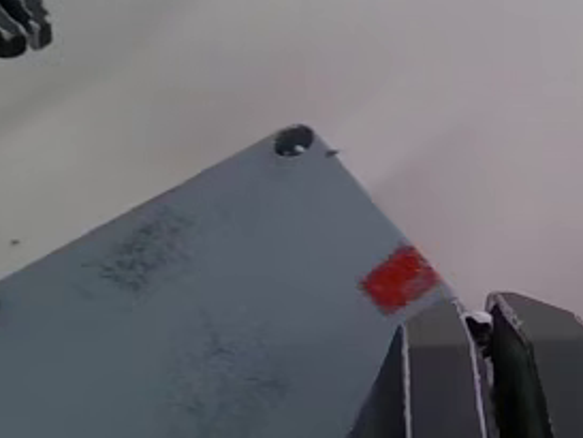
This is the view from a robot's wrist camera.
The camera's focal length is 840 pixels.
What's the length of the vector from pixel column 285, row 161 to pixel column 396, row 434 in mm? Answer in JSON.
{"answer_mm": 86}
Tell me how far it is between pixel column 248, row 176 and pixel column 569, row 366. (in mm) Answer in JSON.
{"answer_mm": 85}
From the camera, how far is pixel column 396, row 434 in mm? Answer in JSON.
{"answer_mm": 68}
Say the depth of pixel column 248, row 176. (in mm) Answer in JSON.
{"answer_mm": 148}
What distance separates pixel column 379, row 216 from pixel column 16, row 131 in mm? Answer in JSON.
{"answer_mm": 174}
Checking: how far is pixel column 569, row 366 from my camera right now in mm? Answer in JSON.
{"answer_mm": 71}
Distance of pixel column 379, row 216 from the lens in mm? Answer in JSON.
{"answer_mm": 138}
